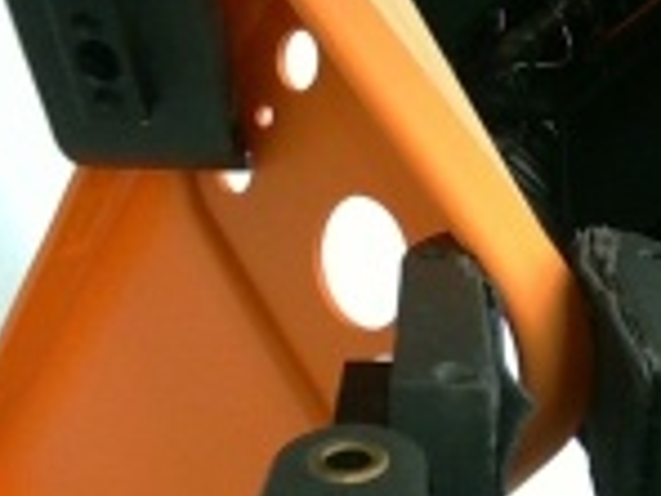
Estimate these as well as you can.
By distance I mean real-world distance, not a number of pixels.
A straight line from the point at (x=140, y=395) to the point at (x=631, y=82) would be 196 cm long.
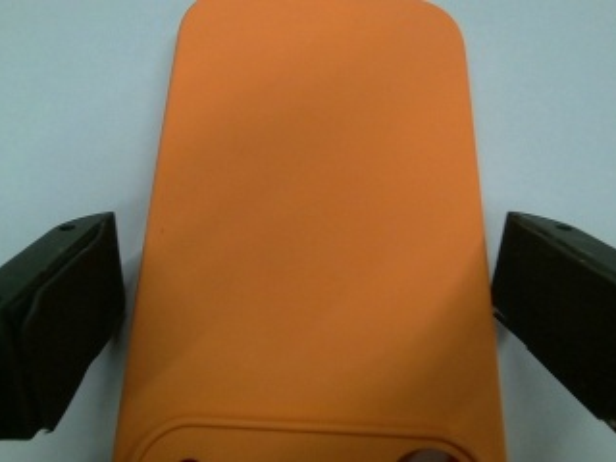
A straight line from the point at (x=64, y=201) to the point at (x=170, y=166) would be 4 cm long.
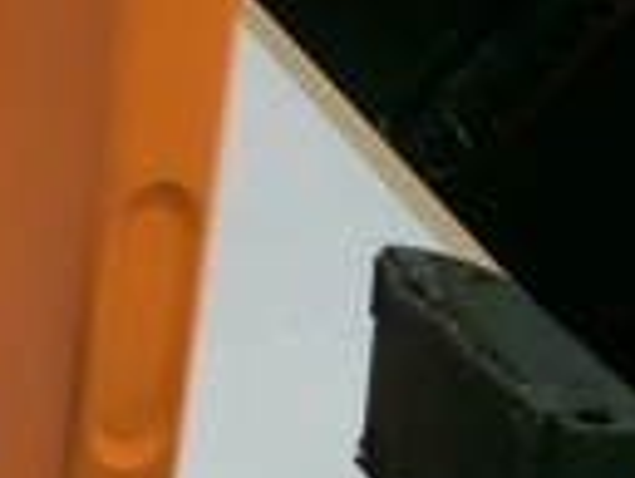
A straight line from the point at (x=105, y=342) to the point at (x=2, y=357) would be 4 cm long.
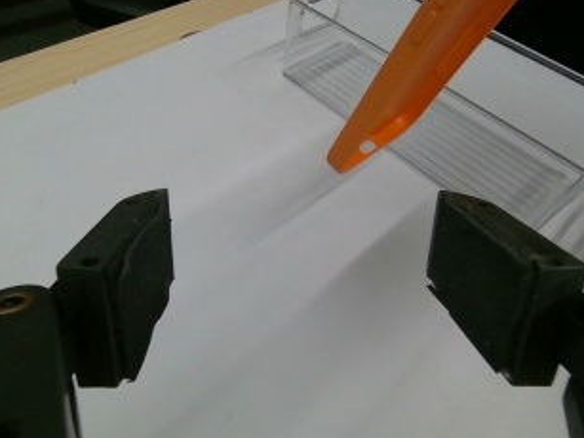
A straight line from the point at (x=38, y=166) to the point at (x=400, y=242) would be 27 cm long.
